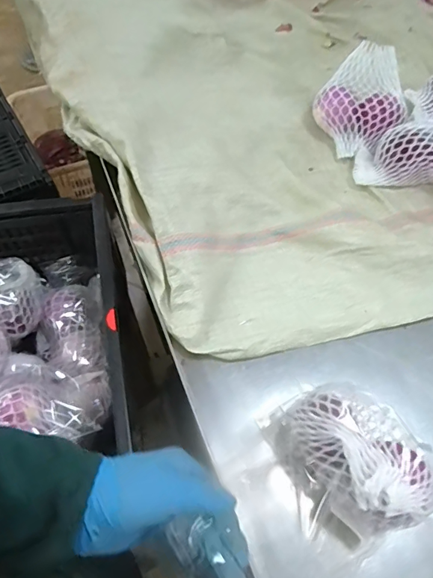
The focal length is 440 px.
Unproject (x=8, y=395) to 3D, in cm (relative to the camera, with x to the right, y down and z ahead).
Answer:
(-25.4, 13.0, 53.4)

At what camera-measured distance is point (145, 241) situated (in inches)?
22.66

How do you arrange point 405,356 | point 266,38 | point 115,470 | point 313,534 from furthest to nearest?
point 266,38, point 405,356, point 313,534, point 115,470

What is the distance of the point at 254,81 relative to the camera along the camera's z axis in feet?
2.611

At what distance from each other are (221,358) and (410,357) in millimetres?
252

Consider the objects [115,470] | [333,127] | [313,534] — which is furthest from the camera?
[333,127]

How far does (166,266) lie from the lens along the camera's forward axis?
56.4 centimetres

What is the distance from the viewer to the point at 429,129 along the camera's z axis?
682mm

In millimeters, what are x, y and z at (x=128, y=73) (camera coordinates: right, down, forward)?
(-143, -353, 714)

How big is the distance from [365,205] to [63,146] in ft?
4.243

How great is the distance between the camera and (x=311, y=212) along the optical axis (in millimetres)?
675

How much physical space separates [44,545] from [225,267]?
39.2 centimetres

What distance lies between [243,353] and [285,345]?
5.8 centimetres

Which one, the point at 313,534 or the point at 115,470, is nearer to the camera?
the point at 115,470

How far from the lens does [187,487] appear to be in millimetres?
307

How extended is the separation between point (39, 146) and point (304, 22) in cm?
109.7

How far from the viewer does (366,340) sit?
0.581 m

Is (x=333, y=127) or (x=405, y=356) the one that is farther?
(x=333, y=127)

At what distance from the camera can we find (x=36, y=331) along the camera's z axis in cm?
71.3

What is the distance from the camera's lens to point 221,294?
1.906ft

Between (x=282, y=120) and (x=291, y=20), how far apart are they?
32.5 cm

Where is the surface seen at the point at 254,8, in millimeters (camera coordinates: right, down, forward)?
(80, -600, 933)

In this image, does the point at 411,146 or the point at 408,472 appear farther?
the point at 411,146
